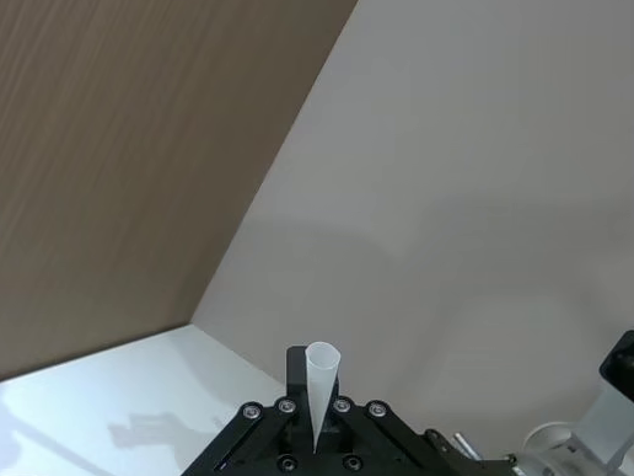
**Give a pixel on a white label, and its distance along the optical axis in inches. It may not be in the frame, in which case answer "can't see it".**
can't see it

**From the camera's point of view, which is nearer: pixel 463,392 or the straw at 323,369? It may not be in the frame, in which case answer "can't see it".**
The straw at 323,369

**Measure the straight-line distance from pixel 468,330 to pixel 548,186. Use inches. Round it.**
Roughly 9 in

